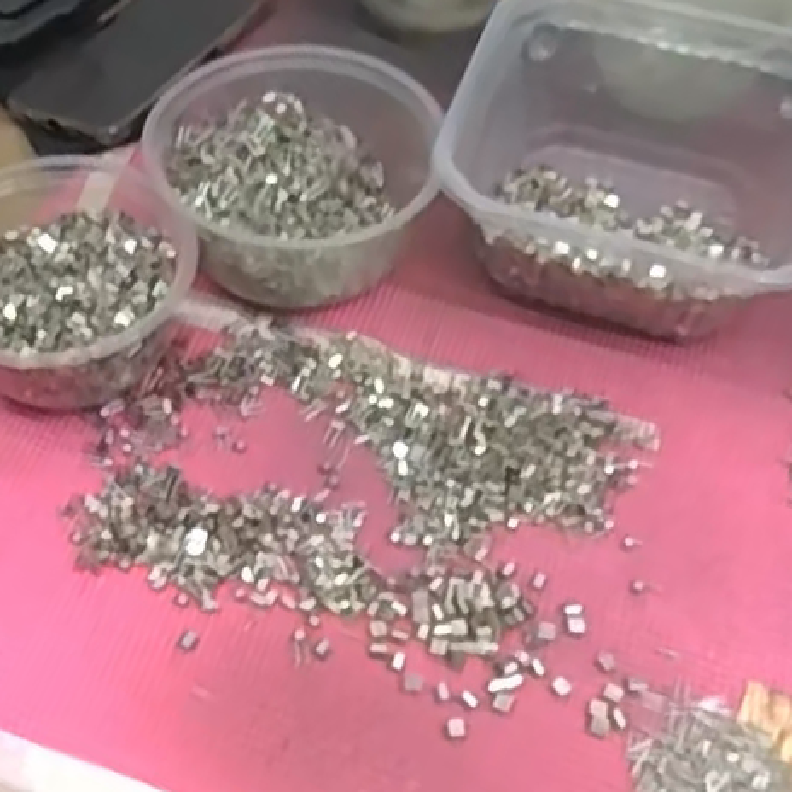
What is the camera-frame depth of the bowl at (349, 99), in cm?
53.4
